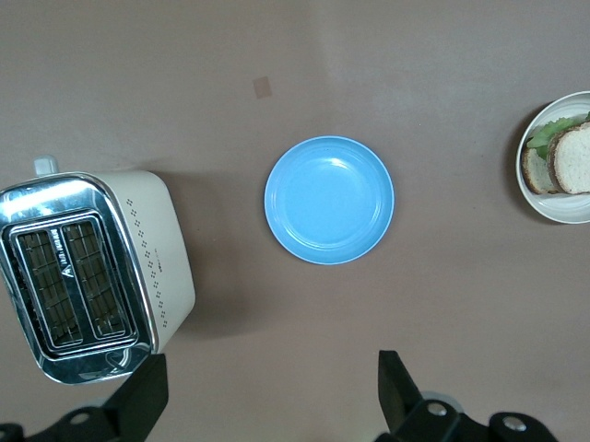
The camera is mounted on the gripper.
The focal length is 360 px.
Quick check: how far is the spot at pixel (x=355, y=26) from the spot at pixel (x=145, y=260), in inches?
17.4 in
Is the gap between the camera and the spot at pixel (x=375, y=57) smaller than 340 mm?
no
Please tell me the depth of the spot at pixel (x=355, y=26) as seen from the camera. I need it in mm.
527 mm
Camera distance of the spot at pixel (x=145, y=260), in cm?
42.3 cm
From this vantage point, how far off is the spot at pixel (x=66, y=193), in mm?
385 mm
